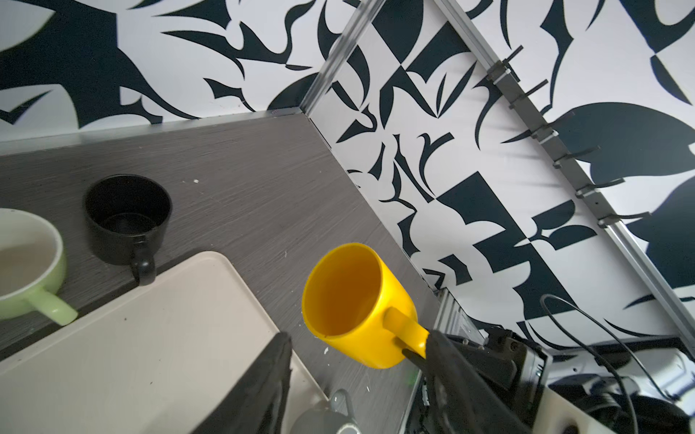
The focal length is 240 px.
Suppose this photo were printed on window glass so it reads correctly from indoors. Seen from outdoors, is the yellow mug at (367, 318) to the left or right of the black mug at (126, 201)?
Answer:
left
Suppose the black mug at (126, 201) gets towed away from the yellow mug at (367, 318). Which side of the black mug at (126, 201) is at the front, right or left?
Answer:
left
